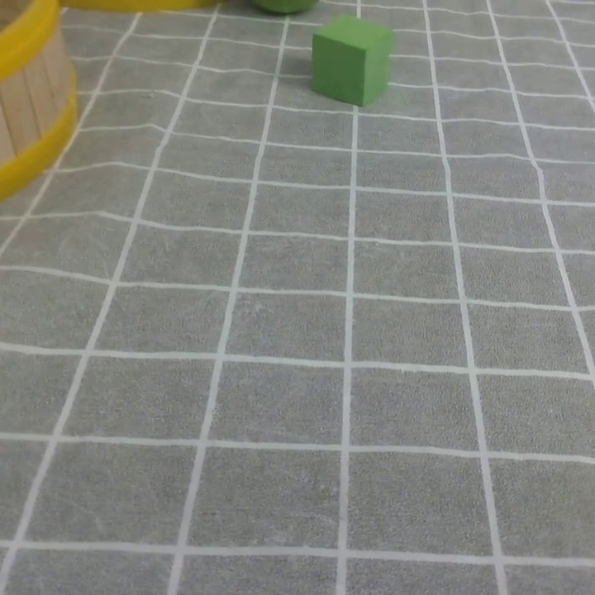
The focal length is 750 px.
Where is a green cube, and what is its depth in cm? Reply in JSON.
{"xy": [353, 60], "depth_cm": 41.9}
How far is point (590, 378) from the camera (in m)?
0.289
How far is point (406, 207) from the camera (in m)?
0.364
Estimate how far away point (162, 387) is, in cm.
26.9
